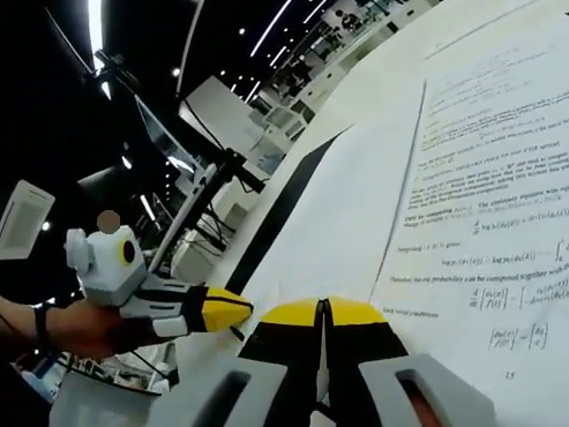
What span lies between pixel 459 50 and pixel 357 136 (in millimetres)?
186

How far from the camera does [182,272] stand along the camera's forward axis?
159.7 cm

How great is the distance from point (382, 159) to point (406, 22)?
7.234 feet

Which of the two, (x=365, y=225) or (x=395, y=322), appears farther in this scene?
(x=365, y=225)

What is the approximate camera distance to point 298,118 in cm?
302.8

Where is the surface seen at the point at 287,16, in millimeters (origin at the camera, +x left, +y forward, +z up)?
(96, 4346, 4559)

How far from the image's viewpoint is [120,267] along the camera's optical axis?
0.634 ft

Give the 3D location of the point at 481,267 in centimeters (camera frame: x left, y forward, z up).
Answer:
(-7.3, 6.8, -2.2)

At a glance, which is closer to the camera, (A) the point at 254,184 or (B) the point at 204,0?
(A) the point at 254,184

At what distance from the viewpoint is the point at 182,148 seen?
1.469 ft

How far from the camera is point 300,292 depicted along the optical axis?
17.1 centimetres

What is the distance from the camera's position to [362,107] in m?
0.360

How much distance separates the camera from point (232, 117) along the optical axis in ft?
14.288

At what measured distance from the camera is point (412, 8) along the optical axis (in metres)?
1.273

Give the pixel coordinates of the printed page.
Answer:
(529, 190)

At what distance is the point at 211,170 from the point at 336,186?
1.062 feet

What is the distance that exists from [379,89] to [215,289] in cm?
38.9

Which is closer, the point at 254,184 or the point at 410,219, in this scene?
the point at 410,219
